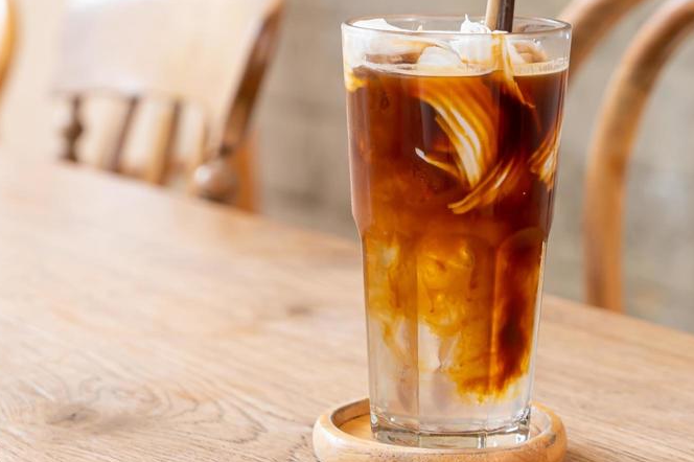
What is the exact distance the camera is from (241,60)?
120 cm

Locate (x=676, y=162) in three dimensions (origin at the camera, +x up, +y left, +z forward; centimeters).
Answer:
(11, -53, 274)

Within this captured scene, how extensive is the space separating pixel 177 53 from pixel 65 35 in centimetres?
14

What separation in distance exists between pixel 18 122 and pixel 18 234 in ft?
8.79

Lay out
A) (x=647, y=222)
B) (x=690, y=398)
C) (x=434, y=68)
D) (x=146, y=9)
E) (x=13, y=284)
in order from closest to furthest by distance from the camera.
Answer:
(x=434, y=68) → (x=690, y=398) → (x=13, y=284) → (x=146, y=9) → (x=647, y=222)

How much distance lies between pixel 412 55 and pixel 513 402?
12 centimetres

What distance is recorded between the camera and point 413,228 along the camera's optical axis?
1.83 feet

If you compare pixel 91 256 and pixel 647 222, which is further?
pixel 647 222

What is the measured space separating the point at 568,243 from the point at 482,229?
246 cm

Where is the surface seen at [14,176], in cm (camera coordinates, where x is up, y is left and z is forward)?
(4, 22, 110)

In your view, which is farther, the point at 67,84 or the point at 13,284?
the point at 67,84

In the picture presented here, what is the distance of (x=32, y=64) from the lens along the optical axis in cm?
352

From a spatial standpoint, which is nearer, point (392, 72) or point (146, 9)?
point (392, 72)

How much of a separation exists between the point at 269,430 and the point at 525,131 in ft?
0.47

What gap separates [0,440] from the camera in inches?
23.1

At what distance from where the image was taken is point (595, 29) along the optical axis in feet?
3.35

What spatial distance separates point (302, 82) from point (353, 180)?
2.93 m

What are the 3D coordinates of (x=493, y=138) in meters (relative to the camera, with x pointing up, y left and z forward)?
(0.03, -0.05, 0.55)

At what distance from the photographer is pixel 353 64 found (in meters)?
0.57

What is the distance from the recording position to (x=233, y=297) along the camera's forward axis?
806 mm

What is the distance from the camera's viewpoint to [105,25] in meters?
1.37

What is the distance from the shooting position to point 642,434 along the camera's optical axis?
61 centimetres

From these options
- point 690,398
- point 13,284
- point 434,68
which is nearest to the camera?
point 434,68
